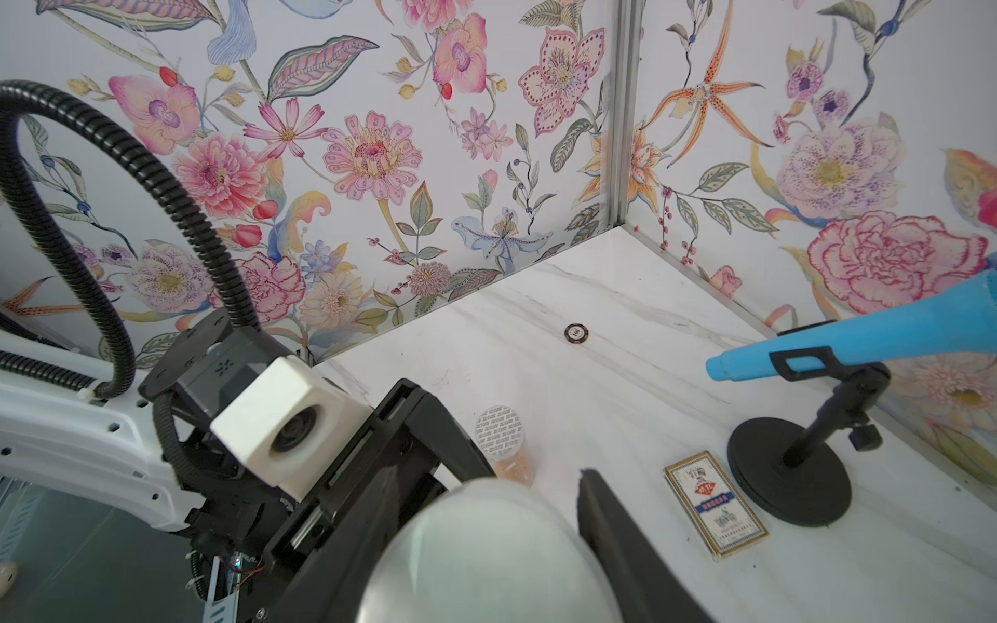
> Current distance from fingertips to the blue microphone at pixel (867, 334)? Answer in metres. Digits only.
0.334
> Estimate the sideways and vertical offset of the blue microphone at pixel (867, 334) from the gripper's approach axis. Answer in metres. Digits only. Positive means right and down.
0.286, 0.052
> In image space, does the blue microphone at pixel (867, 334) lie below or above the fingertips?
above
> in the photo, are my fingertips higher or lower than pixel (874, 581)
higher
